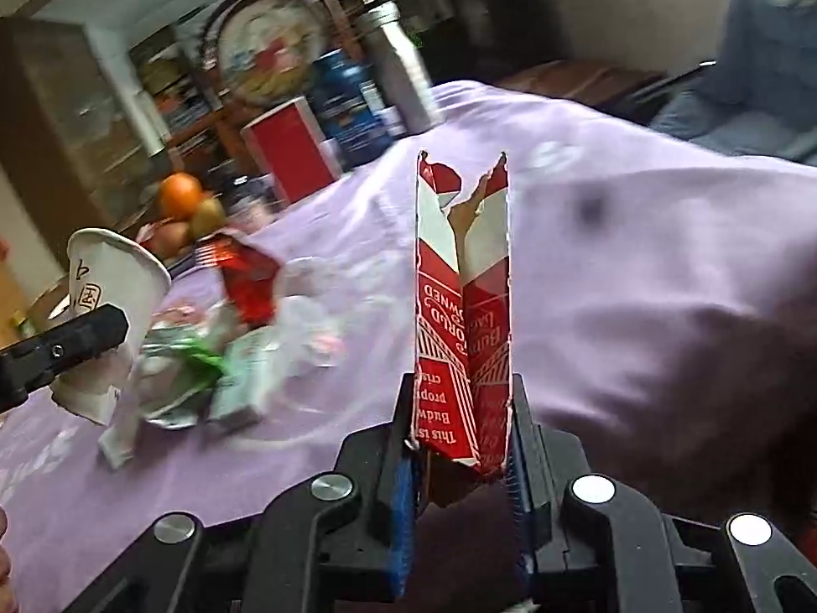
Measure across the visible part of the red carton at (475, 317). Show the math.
True size ≈ 2.0 cm
Edge pixels: (416, 316), (509, 318)
Size in pixels = √((509 − 416)² + (318 − 316)²) = 93 px
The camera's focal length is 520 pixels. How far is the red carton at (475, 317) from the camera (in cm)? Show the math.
Distance = focal length × true size / size in pixels = 520 × 2.0 / 93 = 11.2 cm
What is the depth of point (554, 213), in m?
0.393
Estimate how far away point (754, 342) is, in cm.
22.3
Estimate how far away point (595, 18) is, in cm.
161.4
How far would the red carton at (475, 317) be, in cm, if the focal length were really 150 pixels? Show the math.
Distance = focal length × true size / size in pixels = 150 × 2.0 / 93 = 3.2 cm
